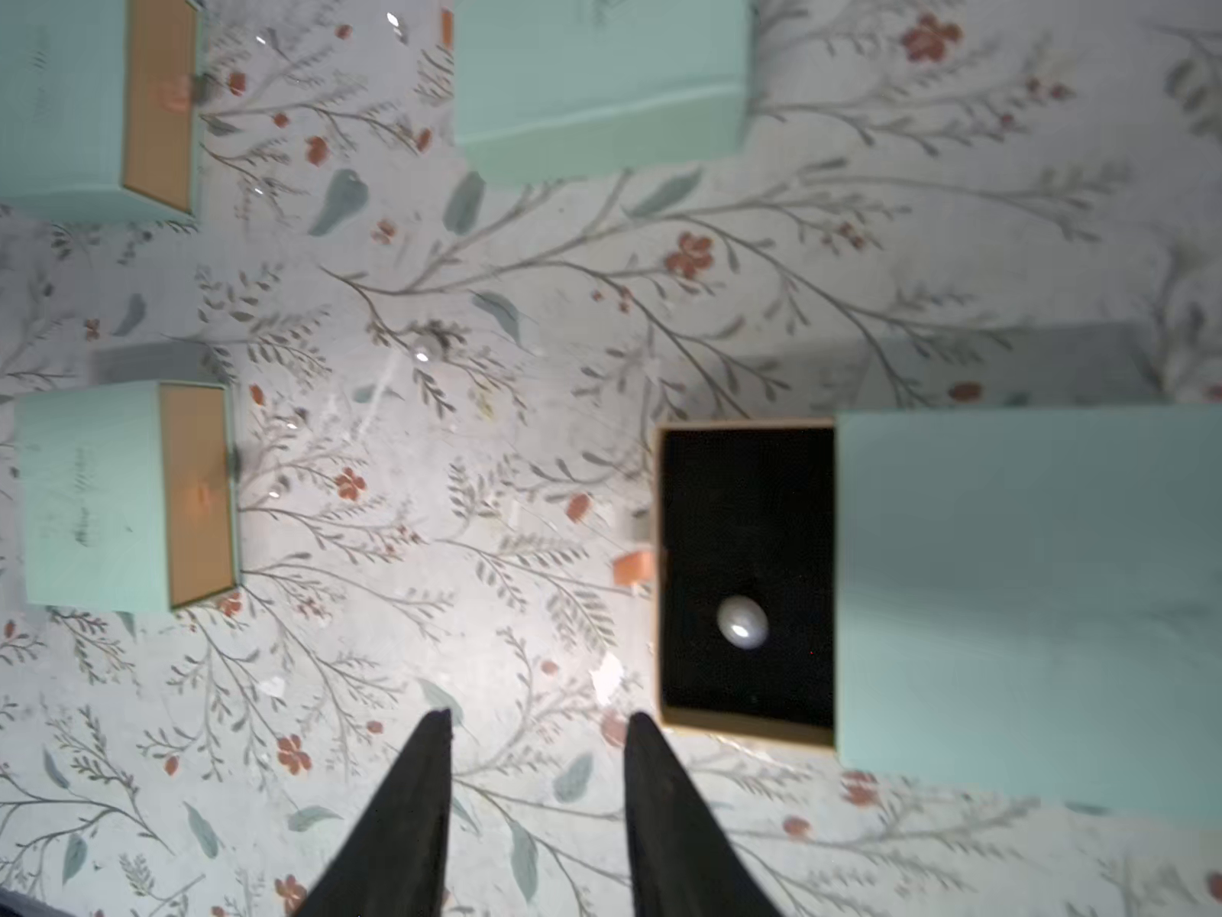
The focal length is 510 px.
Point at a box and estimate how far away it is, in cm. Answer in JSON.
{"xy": [123, 450], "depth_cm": 21.6}
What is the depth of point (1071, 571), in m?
0.126
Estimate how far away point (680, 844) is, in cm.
6.4
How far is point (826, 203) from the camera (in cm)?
17.1
